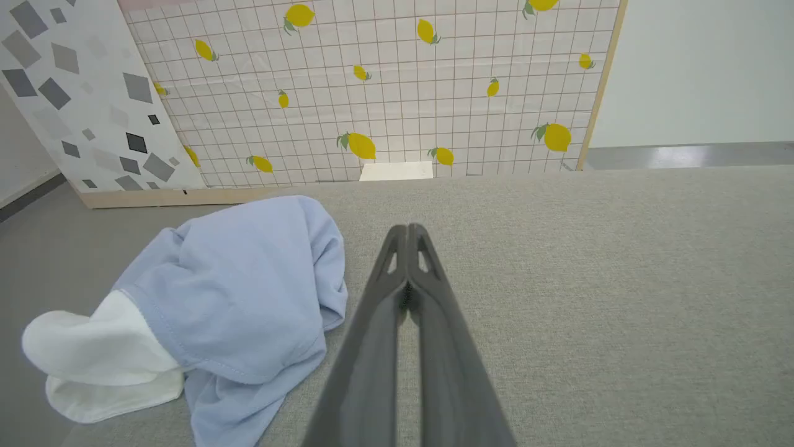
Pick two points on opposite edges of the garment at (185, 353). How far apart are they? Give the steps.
Real size: about 24.6 cm
Opposite edges: (85, 423), (343, 244)
Size in the image = sqrt((343 - 85)^2 + (423 - 244)^2) = 314 px
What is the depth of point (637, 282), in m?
0.259
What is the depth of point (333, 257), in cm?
26.6
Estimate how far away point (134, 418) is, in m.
0.217
